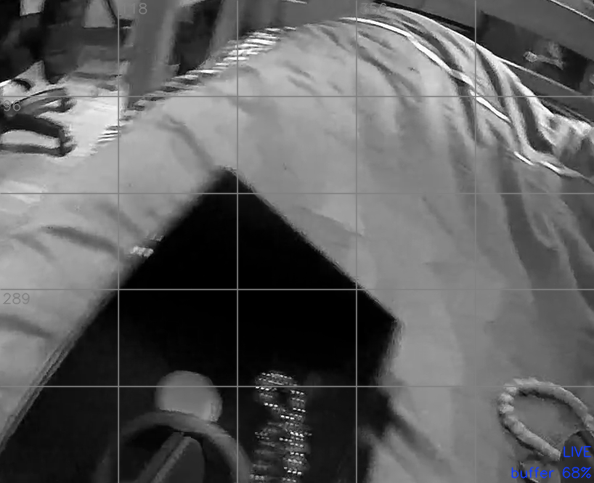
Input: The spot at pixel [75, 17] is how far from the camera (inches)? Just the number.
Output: 40.9
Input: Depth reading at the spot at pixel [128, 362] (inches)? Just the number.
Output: 7.8
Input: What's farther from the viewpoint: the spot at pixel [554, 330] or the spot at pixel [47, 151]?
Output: spot at pixel [47, 151]
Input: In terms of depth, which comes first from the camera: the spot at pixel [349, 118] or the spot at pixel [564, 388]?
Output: spot at pixel [564, 388]
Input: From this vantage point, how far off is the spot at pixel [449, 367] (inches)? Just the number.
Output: 10.0
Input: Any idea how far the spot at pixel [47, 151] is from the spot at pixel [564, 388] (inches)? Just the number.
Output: 61.6
